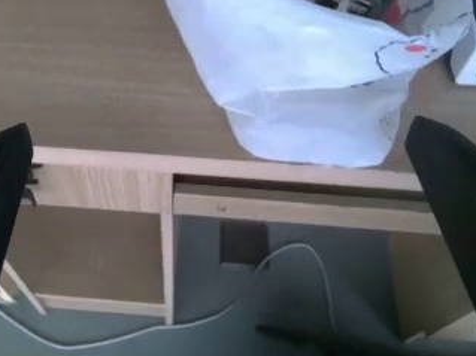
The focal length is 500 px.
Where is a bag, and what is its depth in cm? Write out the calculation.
Position in the image: (306, 66)
Endpoints: (176, 23), (469, 23)
Apparent size = 469 − 176 = 293 px
Physical size ≈ 22.7 cm
Depth = focal length × physical size / apparent size = 500 × 22.7 / 293 = 38.7 cm
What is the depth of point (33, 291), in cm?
98.4
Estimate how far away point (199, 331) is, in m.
1.07
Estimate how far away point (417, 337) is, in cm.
101.2
